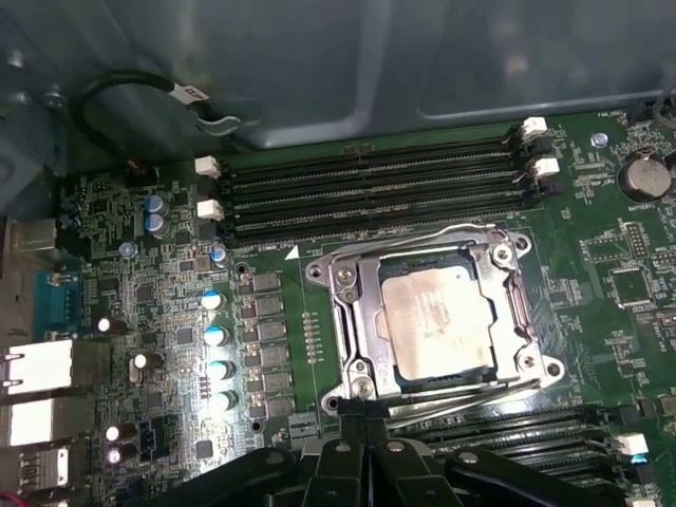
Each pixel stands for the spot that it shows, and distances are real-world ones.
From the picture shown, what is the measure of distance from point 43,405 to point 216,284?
0.247 feet

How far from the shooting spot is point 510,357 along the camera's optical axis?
0.173 meters

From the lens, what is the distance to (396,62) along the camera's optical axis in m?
0.160

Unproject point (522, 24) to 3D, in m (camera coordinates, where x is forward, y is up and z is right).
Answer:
(0.149, 0.084, 0.067)

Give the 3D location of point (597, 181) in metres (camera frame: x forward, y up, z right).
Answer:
(0.201, 0.038, 0.126)

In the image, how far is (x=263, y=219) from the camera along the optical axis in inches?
7.49

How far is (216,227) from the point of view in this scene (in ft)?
0.567

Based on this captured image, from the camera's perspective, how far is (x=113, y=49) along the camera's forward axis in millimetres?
135

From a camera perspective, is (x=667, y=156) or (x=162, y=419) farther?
(x=667, y=156)

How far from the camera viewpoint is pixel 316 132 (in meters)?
0.201

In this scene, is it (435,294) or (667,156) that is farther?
(667,156)

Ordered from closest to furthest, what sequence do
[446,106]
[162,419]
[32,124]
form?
[32,124] → [162,419] → [446,106]

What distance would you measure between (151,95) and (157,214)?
0.168ft

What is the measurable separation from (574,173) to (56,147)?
0.739ft

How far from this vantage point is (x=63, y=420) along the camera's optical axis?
0.150m

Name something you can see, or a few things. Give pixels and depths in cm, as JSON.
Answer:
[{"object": "motherboard", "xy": [158, 275], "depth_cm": 18.6}, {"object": "cpu", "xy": [437, 321], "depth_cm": 17.4}, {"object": "metal-framed socket", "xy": [354, 317], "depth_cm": 17.7}]

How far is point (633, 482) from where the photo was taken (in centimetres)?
15.3
